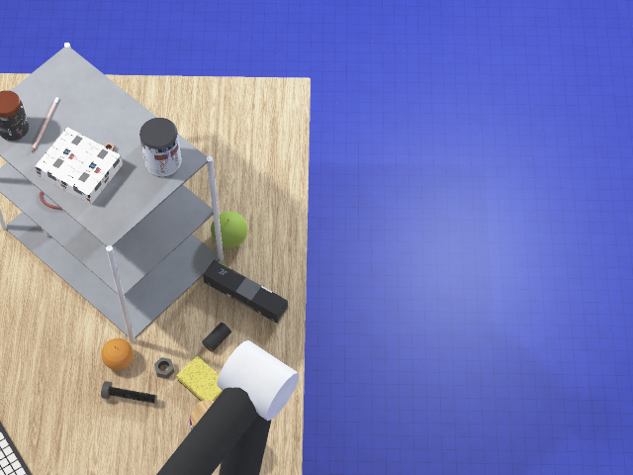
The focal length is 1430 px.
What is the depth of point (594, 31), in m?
4.357
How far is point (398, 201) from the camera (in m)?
4.059
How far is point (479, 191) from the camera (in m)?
4.076
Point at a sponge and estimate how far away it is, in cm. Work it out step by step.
Location: (200, 380)
Edges: (191, 392), (212, 369)
Size in the image = √((212 - 191)² + (392 - 369)²) = 31 px
True size ≈ 6.9 cm
Distance = focal length × true size / size in the image = 1430 × 6.9 / 31 = 318.3 cm
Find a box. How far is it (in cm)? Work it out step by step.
Location: (245, 291)
Edges: (206, 269), (284, 313)
Size in the image = √((284 - 206)² + (313 - 269)²) = 90 px
True size ≈ 20.3 cm
Distance = focal length × true size / size in the image = 1430 × 20.3 / 90 = 322.5 cm
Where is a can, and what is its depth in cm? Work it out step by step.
Location: (160, 146)
Edges: (156, 117), (165, 175)
Size in the image = √((165 - 156)² + (175 - 117)²) = 59 px
True size ≈ 12.1 cm
Distance = focal length × true size / size in the image = 1430 × 12.1 / 59 = 293.3 cm
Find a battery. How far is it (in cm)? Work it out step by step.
Location: (217, 336)
Edges: (205, 347), (226, 326)
Size in the image = √((226 - 205)² + (347 - 326)²) = 30 px
True size ≈ 6.6 cm
Distance = focal length × true size / size in the image = 1430 × 6.6 / 30 = 314.6 cm
